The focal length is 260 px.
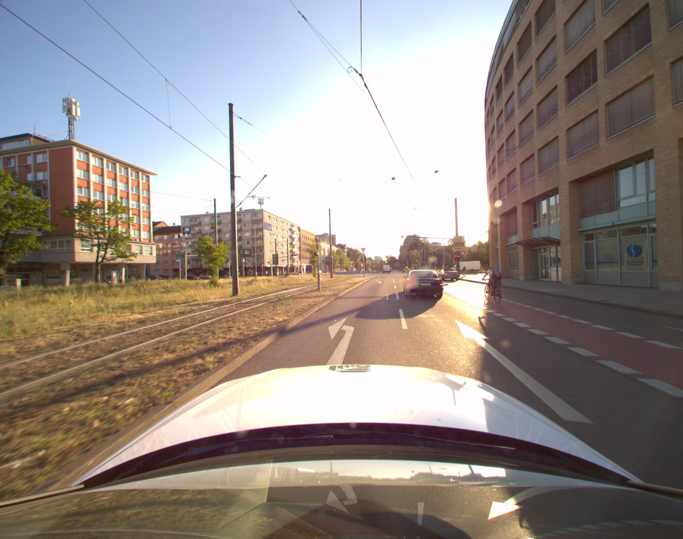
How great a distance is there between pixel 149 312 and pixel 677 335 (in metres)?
15.3

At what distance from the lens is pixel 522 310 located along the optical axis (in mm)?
8771

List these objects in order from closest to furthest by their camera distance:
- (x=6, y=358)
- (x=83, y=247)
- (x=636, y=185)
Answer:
(x=6, y=358) → (x=636, y=185) → (x=83, y=247)

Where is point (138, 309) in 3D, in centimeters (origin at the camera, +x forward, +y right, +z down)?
(1057, -857, 168)

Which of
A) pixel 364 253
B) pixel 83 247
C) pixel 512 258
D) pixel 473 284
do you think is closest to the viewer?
pixel 473 284

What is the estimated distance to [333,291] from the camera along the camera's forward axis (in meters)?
15.6

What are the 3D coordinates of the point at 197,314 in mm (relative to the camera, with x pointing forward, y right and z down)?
(9197, -5358, 1642)

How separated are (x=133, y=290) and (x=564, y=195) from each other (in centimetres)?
3166

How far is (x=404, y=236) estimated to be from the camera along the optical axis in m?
38.9

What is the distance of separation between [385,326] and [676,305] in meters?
10.2

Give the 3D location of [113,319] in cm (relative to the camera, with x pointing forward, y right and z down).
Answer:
(834, -761, 167)

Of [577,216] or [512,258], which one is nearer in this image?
[577,216]

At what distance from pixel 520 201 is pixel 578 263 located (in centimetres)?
821

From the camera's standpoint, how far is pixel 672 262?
1175 centimetres

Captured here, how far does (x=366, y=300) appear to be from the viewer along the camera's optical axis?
11736 mm

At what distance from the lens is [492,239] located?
108ft

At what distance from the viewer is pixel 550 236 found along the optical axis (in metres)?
20.0

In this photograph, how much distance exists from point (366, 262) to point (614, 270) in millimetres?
28422

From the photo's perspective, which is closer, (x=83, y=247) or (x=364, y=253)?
(x=364, y=253)

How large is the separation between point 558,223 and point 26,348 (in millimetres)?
26820

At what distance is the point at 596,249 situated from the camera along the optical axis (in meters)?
16.0

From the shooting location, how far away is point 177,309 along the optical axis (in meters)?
10.3
